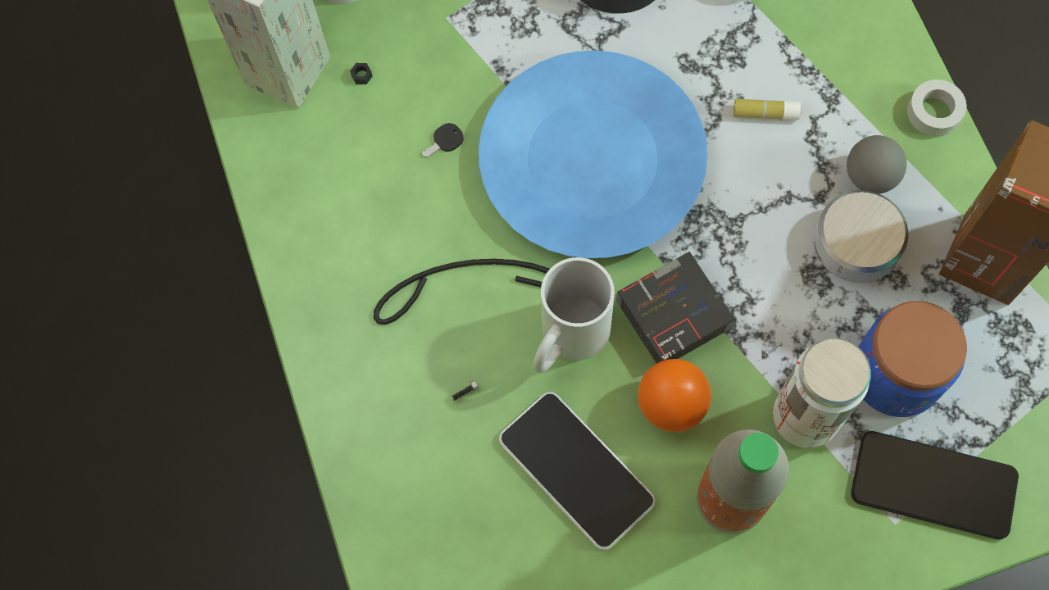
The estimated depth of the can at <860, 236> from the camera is 4.3 feet.
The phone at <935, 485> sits 4.1 feet from the camera.
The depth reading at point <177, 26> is 7.3 feet.
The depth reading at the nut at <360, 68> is 4.7 feet.
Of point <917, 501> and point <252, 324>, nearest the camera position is point <917, 501>.
